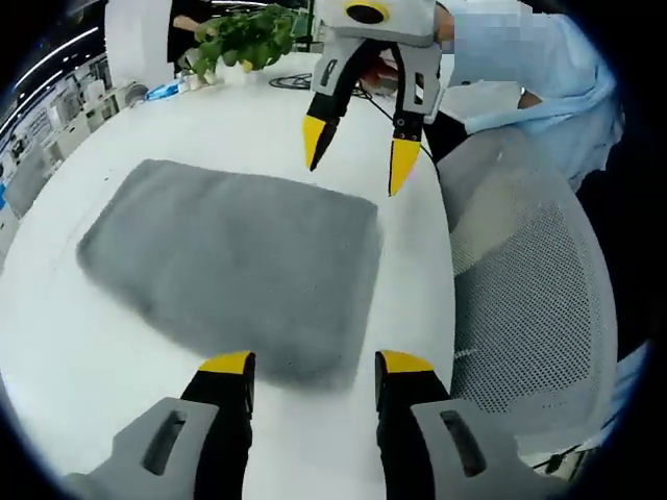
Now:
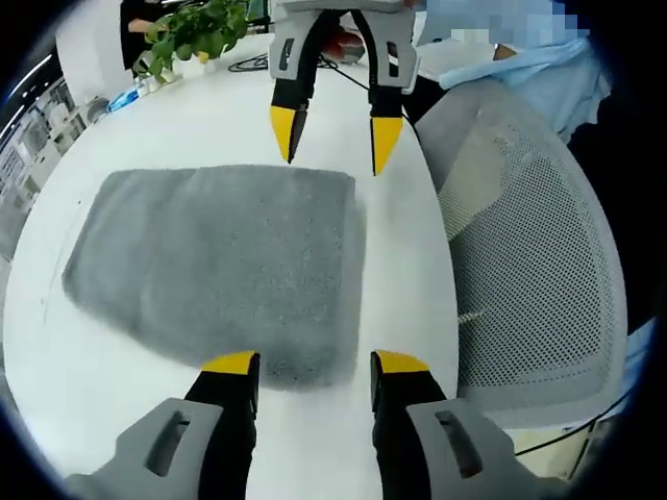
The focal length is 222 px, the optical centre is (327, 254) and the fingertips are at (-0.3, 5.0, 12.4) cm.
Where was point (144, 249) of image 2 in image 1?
[167, 237]
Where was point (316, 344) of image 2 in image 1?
[322, 349]
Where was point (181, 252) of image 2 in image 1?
[204, 247]
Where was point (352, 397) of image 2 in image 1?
[354, 404]
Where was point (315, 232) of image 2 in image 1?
[334, 248]
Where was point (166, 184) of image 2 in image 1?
[197, 181]
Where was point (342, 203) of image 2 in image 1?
[362, 227]
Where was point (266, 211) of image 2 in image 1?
[290, 223]
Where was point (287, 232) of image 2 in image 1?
[307, 244]
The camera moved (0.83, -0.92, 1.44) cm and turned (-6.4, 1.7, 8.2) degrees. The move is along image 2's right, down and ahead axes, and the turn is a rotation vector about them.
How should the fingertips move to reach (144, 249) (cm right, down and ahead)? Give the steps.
In image 1: (167, 237)
Lens distortion: too large to triangulate
Depth by eye ≈ 16.4 cm
Right of the camera ≈ -18.2 cm
Down from the camera ≈ -0.5 cm
From the fingertips = (right, down, depth) - fingertips = (-18.2, -0.5, 16.4) - (-0.3, 5.0, 12.4) = (-17.9, -5.5, 4.0) cm
Would closing now pinch that exact spot? no
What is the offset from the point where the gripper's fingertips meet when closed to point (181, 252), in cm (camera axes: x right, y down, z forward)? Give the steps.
In image 1: (204, 247)
Lens distortion: too large to triangulate
Depth by eye ≈ 17.0 cm
Right of the camera ≈ -13.3 cm
Down from the camera ≈ -0.2 cm
From the fingertips = (right, down, depth) - fingertips = (-13.3, -0.2, 17.0) - (-0.3, 5.0, 12.4) = (-13.0, -5.2, 4.6) cm
Would closing now pinch that exact spot? no
